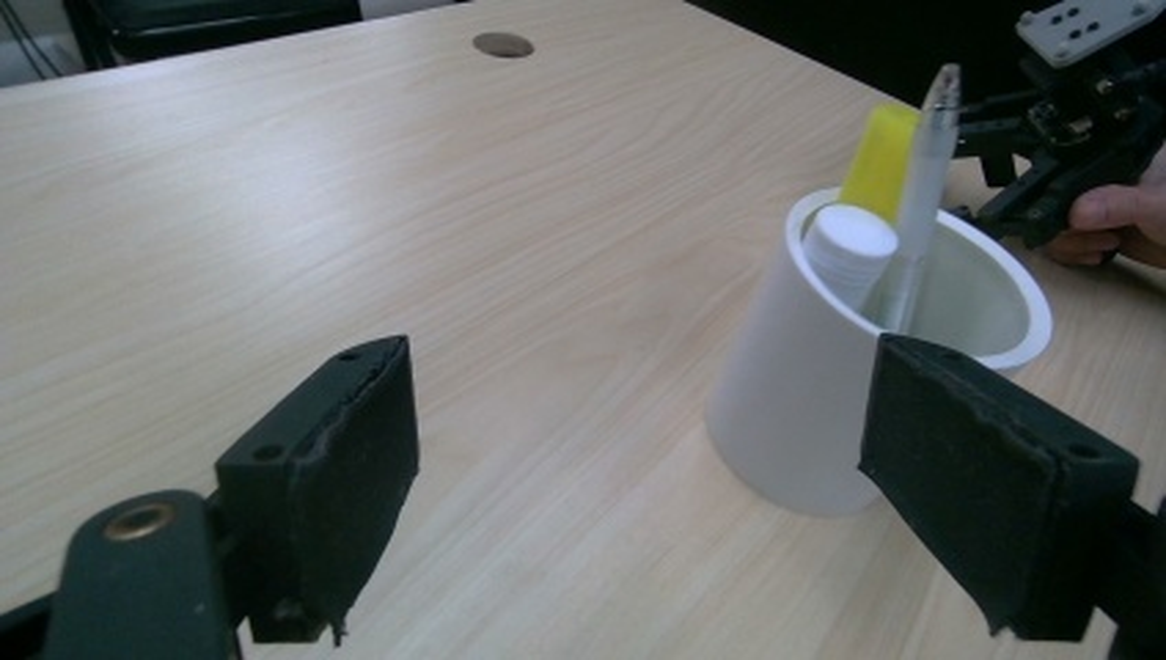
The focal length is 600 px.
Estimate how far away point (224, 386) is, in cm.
23.5
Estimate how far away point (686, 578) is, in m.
0.211
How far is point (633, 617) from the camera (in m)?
0.200
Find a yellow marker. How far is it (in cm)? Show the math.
Location: (873, 188)
Endpoints: (867, 208), (900, 106)
Span in pixels = √((900 - 867)² + (208 - 106)²) = 107 px
Physical span ≈ 3.2 cm
Depth = focal length · physical span / span in pixels = 600 · 3.2 / 107 = 17.9 cm
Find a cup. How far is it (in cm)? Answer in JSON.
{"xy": [787, 405], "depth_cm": 20.6}
